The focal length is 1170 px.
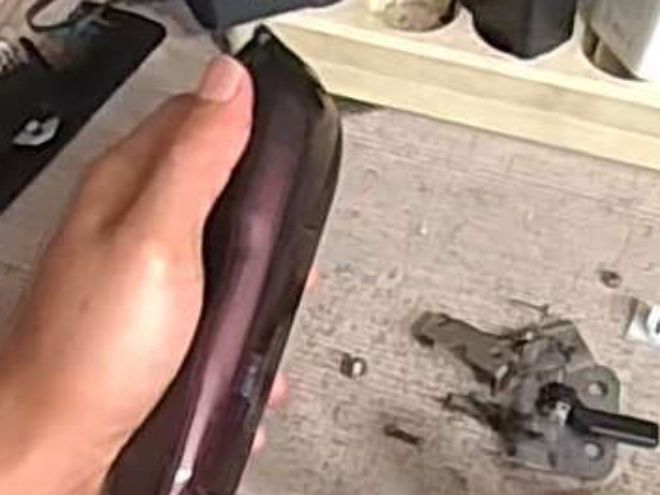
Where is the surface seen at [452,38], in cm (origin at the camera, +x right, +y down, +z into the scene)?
(4.8, -8.2, 45.9)

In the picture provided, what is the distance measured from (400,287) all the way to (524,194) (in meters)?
0.068

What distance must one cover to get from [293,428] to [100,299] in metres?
0.101

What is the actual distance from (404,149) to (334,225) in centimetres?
4.9

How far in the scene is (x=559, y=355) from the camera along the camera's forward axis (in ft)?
1.350

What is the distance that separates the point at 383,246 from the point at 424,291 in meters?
0.025

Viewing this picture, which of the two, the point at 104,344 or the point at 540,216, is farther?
the point at 540,216

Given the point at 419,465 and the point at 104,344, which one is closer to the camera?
the point at 104,344

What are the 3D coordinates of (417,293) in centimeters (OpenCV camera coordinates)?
(3.2, 1.7, 43.5)

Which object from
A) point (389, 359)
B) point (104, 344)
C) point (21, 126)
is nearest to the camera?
point (104, 344)

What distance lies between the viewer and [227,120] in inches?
13.80

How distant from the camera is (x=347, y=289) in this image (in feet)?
1.427

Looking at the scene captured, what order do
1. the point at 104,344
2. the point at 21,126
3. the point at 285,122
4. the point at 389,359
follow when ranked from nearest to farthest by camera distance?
the point at 104,344, the point at 285,122, the point at 389,359, the point at 21,126

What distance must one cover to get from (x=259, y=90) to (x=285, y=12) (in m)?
0.107

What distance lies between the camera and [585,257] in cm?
44.5

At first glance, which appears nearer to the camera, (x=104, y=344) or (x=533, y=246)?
(x=104, y=344)

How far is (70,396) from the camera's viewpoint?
32.7 centimetres

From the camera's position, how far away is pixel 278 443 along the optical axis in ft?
1.304

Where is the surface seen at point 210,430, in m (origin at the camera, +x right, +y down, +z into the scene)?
(-0.035, 0.054, 0.349)

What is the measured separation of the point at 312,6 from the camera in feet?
1.530

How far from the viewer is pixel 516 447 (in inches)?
15.49

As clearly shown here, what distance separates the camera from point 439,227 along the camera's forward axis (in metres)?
0.454

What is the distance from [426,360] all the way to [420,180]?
8.4 centimetres
